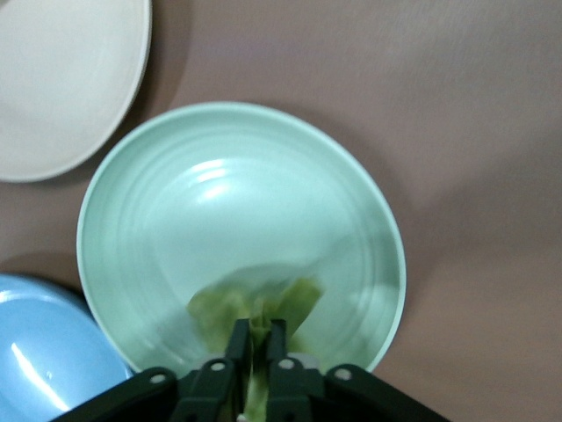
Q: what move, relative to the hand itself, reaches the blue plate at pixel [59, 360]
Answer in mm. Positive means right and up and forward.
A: -155, -61, +82
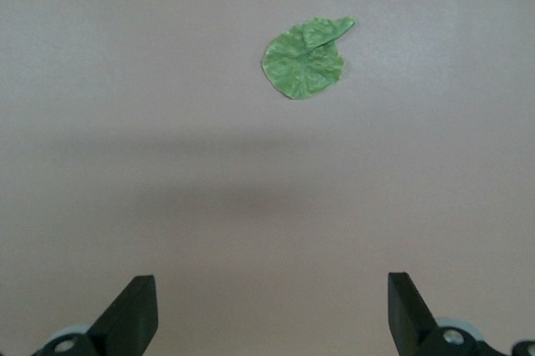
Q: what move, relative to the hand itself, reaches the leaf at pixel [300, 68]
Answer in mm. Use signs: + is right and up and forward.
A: +16, +110, +435
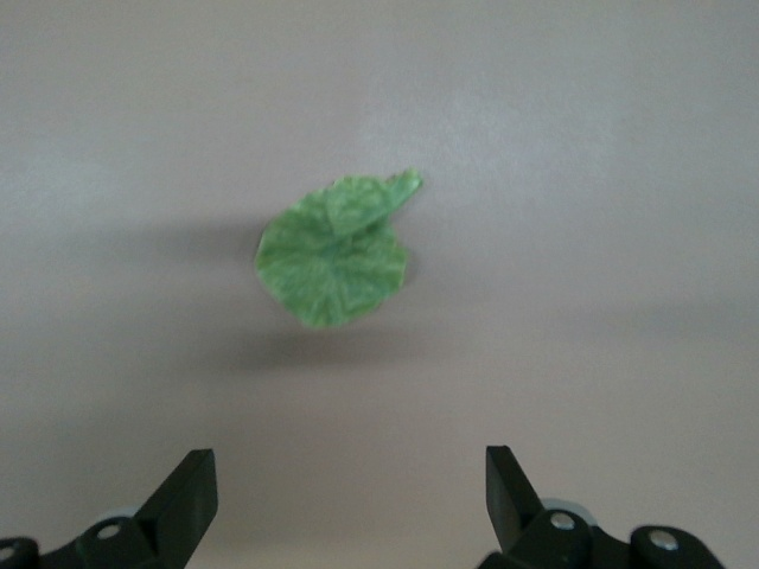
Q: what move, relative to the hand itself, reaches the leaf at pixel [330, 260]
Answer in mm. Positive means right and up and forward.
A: -29, +56, +216
